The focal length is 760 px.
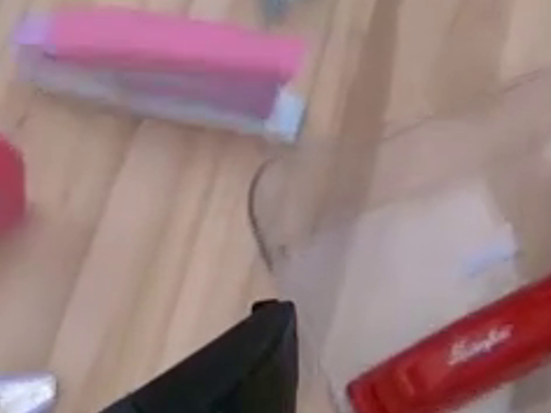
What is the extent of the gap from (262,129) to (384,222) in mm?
93

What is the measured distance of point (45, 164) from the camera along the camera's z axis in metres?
0.47

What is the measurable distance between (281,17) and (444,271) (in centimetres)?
20.1

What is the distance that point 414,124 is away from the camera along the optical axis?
1.570ft

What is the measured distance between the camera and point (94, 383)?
426mm

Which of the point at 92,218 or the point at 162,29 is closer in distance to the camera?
the point at 162,29

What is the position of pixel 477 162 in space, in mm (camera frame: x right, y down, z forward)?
(129, -28, 468)

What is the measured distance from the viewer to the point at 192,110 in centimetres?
46.6

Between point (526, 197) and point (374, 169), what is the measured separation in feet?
0.32

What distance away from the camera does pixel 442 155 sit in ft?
1.54

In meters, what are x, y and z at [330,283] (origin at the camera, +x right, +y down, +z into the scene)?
(0.033, 0.045, 0.443)

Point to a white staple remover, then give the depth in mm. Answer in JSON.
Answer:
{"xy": [29, 395], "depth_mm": 412}

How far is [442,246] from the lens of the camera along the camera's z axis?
0.45m

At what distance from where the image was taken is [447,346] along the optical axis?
362mm

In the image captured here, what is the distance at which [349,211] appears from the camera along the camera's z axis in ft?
1.50

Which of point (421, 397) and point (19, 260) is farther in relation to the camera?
point (19, 260)

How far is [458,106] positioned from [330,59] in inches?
3.52

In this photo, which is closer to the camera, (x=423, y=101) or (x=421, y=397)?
(x=421, y=397)
